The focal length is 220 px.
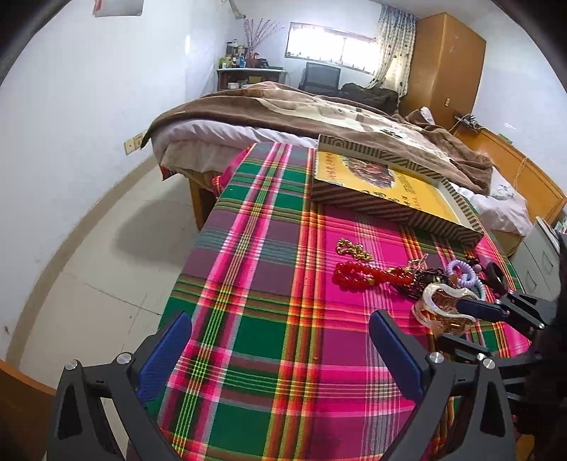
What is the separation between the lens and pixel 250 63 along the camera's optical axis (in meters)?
1.856

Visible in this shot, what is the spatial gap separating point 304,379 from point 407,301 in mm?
134

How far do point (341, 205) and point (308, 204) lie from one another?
0.047m

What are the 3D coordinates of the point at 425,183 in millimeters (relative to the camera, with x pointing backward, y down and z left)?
(-419, -155, -344)

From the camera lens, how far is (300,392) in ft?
0.427

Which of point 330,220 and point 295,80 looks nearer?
point 330,220

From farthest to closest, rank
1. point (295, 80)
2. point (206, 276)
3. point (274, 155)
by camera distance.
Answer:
point (295, 80) → point (274, 155) → point (206, 276)

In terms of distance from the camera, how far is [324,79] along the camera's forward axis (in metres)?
1.975

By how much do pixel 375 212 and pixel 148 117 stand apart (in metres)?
1.584

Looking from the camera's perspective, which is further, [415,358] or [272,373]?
[272,373]

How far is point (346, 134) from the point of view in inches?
28.14

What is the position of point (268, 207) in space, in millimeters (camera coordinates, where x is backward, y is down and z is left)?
(-272, -52, 16)

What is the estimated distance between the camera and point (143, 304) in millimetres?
672

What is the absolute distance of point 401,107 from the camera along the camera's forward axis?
6.412ft

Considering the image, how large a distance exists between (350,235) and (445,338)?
0.162 metres

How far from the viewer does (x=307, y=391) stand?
0.131 m

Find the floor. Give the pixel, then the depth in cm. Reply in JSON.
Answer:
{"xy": [106, 248], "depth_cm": 80.5}

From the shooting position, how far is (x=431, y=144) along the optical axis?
117.9cm

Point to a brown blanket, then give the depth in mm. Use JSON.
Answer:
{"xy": [283, 106], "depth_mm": 798}
